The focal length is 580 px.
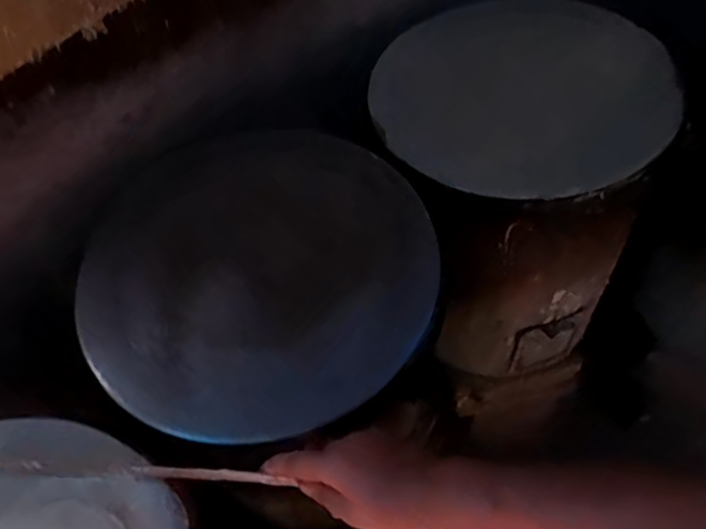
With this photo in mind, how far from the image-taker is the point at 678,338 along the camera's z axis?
3.559 ft

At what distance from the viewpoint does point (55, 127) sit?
68.9 cm

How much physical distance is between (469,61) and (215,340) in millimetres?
638

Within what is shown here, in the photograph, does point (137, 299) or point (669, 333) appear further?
point (669, 333)

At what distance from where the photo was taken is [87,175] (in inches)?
29.89

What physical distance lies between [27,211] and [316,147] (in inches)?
14.85

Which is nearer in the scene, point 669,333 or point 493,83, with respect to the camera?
point 493,83

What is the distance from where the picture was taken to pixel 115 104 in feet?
2.43

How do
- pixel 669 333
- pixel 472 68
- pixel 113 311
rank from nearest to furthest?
pixel 113 311 → pixel 472 68 → pixel 669 333

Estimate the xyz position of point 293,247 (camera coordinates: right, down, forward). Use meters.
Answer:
(-0.064, -0.018, 0.610)

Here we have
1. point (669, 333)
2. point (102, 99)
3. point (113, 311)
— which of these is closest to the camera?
point (113, 311)

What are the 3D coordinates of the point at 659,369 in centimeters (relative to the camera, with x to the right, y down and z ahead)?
(61.3, 21.0, 117.9)

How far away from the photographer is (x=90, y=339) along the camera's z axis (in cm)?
56.6

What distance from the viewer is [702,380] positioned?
3.786ft

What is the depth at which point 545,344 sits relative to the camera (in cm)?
96.4

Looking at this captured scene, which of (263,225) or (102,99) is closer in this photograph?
(263,225)

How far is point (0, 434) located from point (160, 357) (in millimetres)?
160

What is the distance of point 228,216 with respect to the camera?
0.62 metres

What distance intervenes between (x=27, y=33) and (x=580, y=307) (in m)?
1.16

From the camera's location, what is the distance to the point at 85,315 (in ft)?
1.90

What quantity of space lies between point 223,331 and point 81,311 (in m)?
0.15

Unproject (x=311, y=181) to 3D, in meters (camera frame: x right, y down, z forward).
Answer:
(-0.046, -0.091, 0.632)

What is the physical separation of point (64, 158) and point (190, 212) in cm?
22.4
